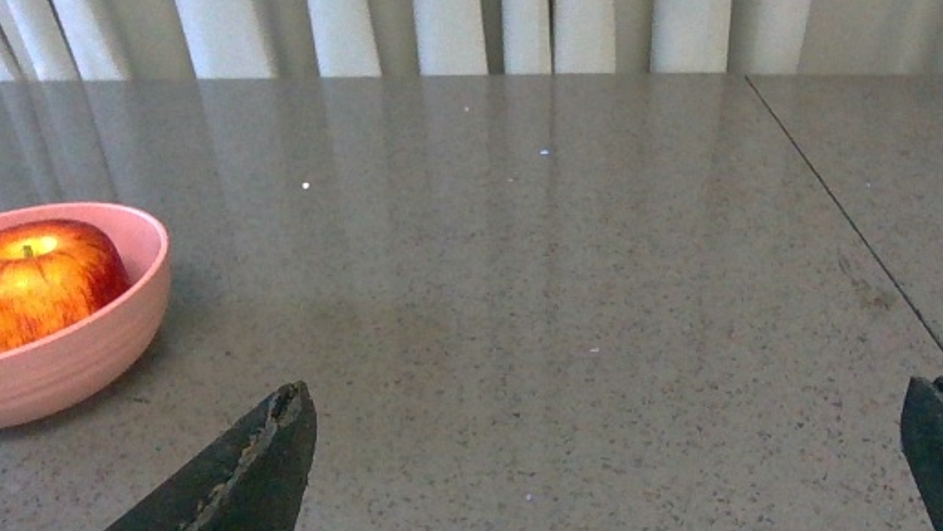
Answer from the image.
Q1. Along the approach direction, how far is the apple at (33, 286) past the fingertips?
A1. 0.172 m

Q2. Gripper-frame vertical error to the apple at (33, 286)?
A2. 0.099 m down

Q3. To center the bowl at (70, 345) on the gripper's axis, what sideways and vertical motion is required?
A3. 0.188 m left; 0.110 m down

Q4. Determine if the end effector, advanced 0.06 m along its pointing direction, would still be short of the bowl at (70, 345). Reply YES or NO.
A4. YES

